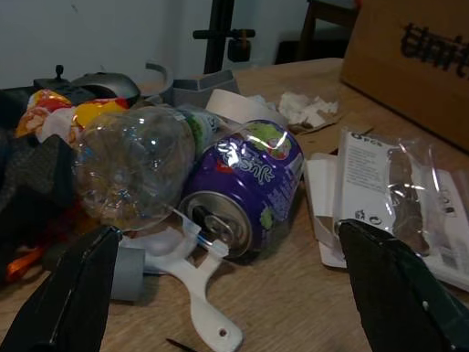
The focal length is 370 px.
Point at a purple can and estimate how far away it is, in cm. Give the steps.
Pixel: (239, 188)
Edges: (204, 152), (287, 217)
Apparent size = √((287 - 204)² + (217 - 152)²) = 105 px
Actual size ≈ 7.0 cm
Depth = focal length · actual size / apparent size = 370 · 7.0 / 105 = 24.7 cm
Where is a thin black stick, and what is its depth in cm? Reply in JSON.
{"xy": [186, 348], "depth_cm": 18.8}
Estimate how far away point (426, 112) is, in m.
0.44
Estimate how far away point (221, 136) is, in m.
0.26
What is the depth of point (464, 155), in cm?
40.2
